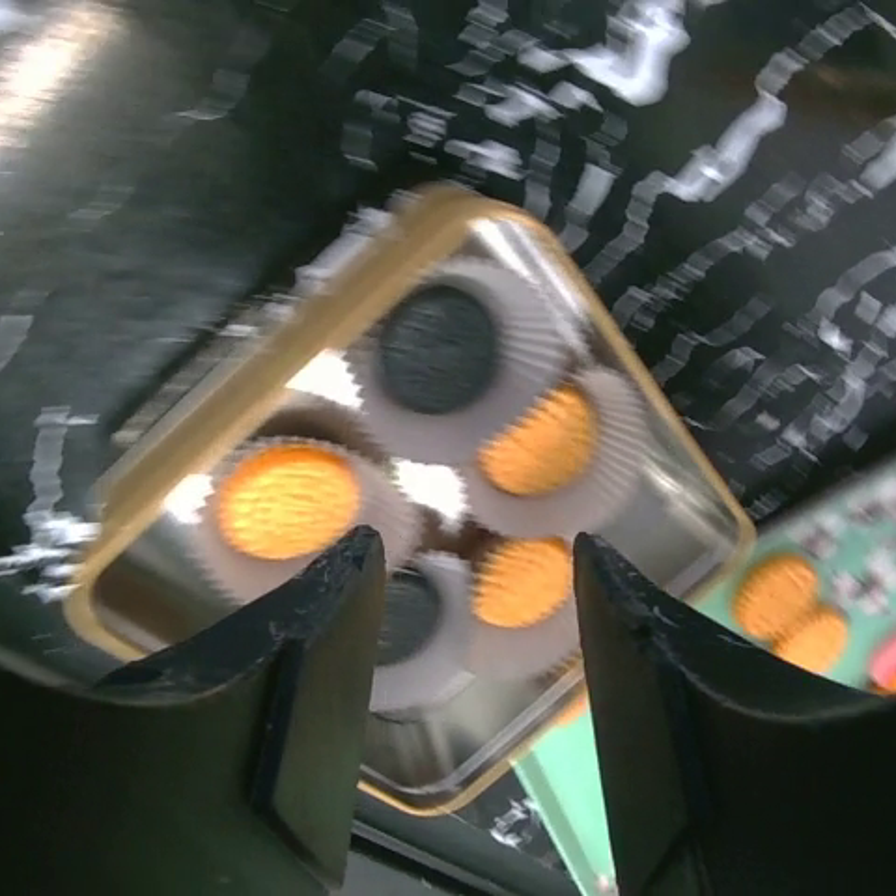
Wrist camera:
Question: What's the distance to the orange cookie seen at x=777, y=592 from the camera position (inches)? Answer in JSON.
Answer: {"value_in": 14.7}

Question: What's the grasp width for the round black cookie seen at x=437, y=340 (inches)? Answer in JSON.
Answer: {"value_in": 1.7}

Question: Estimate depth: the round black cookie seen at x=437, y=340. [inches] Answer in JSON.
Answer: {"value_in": 9.9}

